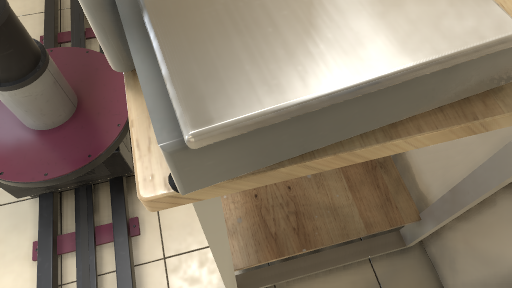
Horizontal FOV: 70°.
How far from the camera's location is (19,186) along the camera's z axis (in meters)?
0.96

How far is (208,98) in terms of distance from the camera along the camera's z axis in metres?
0.20

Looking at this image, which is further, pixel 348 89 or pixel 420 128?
pixel 420 128

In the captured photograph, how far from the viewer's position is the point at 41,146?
0.99m

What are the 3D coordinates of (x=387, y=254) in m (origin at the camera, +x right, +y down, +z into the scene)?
(0.403, 0.338, 1.114)

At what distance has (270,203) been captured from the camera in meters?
1.00

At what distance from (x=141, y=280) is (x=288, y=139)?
97.4 centimetres

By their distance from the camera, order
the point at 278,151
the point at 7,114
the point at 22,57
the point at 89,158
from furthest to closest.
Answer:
1. the point at 7,114
2. the point at 89,158
3. the point at 22,57
4. the point at 278,151

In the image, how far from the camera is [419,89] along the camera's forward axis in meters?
0.27

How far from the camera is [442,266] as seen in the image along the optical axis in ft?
3.46

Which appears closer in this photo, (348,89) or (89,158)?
(348,89)

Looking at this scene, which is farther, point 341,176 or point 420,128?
point 341,176

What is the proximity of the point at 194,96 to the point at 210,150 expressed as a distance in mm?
39

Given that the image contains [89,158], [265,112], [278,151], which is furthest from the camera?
[89,158]

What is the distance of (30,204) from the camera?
1.18 m

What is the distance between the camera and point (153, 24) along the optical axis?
0.23 m

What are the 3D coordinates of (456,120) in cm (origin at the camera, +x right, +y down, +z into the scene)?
(17.9, -2.1, 32.5)

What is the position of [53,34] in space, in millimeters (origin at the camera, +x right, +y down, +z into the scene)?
(-832, -450, 1495)

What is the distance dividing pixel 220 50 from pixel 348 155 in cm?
15.1

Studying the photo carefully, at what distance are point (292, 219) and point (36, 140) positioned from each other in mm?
730

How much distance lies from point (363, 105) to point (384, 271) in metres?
0.98

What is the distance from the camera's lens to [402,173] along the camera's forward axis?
1159mm

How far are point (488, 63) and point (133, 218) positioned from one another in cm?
107.8
